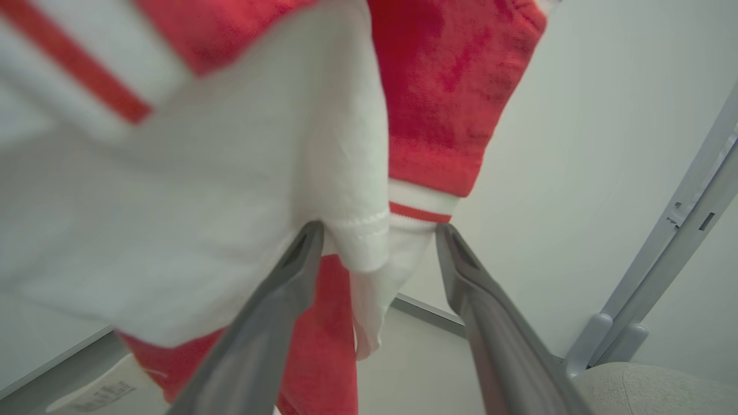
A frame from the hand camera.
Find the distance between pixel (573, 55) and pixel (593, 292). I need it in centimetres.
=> About 46.8 centimetres.
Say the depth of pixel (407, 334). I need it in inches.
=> Its depth is about 29.9 inches.
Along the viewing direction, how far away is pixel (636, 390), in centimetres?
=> The camera is 32.4 centimetres from pixel (636, 390).
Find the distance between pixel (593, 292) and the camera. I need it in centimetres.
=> Pixel (593, 292) sits about 57.9 centimetres away.
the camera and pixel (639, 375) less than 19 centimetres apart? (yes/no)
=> no
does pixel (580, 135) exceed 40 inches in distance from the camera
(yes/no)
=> no
